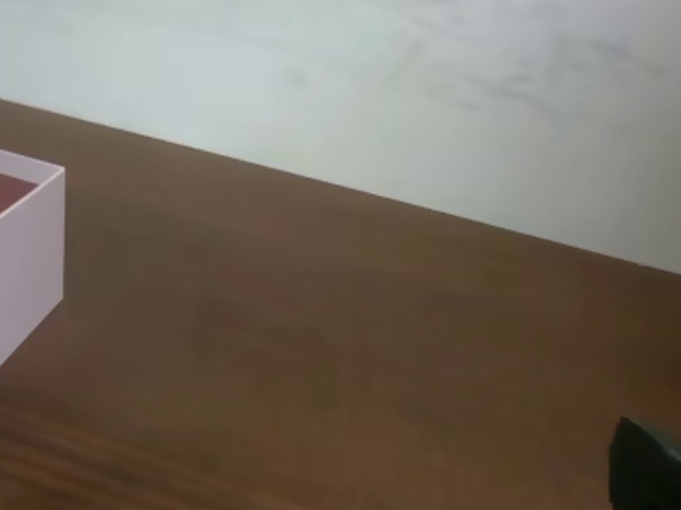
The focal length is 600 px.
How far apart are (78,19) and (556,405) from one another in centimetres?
54.2

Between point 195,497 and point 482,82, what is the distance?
17.44 inches

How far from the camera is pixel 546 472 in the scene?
1.176 ft

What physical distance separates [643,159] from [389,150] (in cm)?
23.5

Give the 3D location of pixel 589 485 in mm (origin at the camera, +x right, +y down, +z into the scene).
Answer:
(141, 131, 360)

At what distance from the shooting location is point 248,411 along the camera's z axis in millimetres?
334

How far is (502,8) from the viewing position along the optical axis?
1.745 feet

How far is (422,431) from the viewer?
359 mm

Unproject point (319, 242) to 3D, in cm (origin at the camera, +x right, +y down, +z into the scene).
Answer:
(-1.9, -1.0, 51.8)

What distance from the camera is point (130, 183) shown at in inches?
20.61

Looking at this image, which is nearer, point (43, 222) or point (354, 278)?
point (43, 222)

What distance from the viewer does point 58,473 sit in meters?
0.268

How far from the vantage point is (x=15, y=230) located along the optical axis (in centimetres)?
28.7

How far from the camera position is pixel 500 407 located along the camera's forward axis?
1.303 feet

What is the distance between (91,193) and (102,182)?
2.4 centimetres

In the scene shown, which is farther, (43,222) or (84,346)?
(84,346)

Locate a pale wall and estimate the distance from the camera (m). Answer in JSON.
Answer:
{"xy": [433, 39], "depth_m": 0.550}

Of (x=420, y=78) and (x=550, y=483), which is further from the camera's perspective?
(x=420, y=78)
